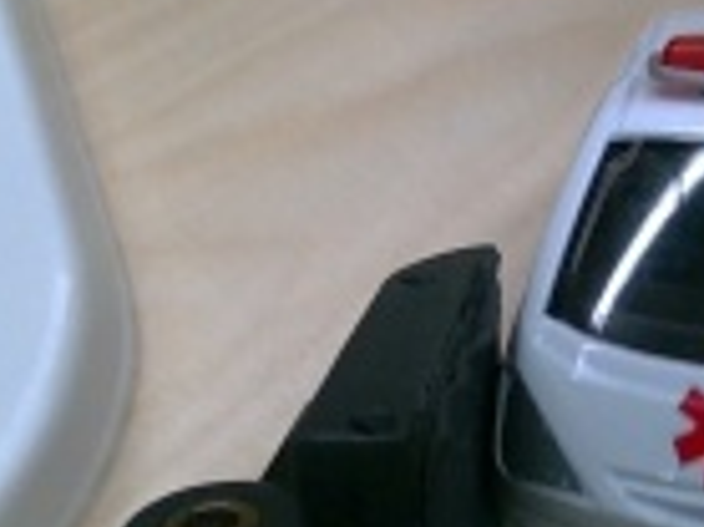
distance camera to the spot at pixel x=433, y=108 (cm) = 16
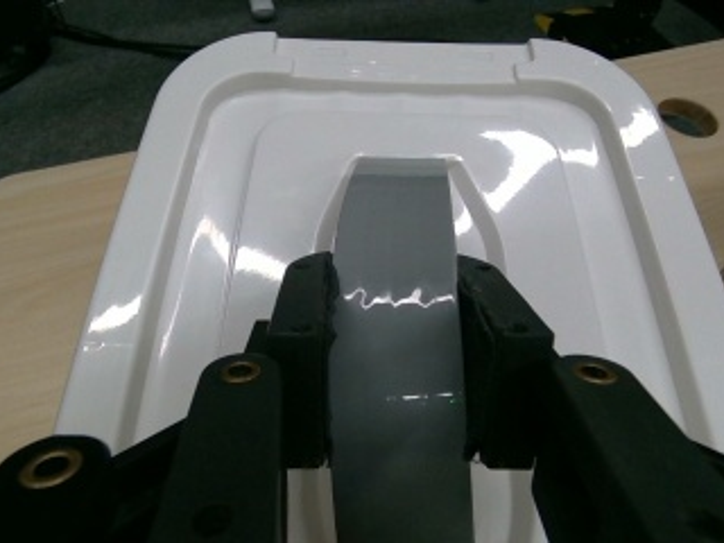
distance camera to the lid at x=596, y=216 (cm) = 19
